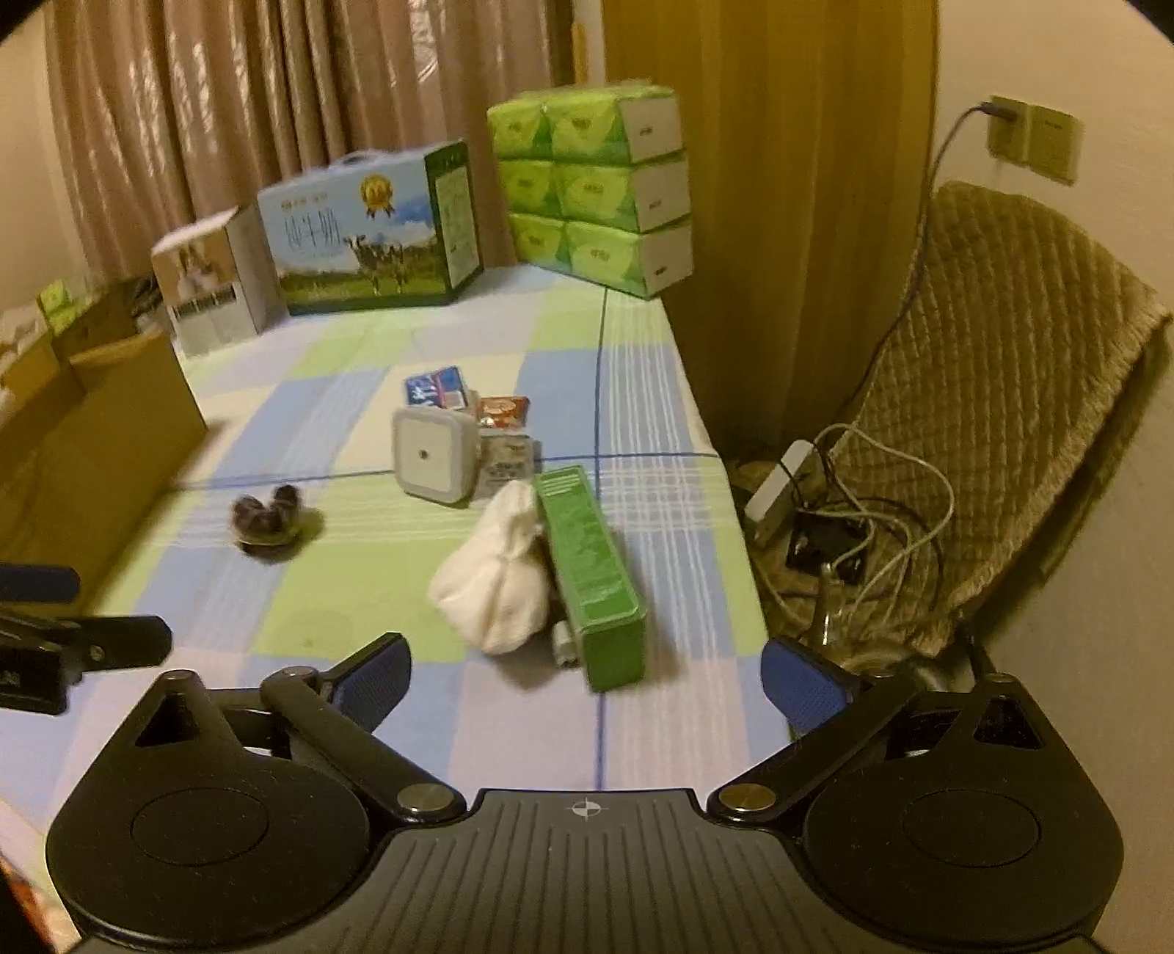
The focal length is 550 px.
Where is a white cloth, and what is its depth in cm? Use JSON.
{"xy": [491, 588], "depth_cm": 25.9}
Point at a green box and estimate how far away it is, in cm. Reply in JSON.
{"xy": [605, 610], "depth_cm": 24.6}
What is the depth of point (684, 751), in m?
0.248
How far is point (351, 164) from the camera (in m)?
0.561
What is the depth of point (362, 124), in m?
1.168
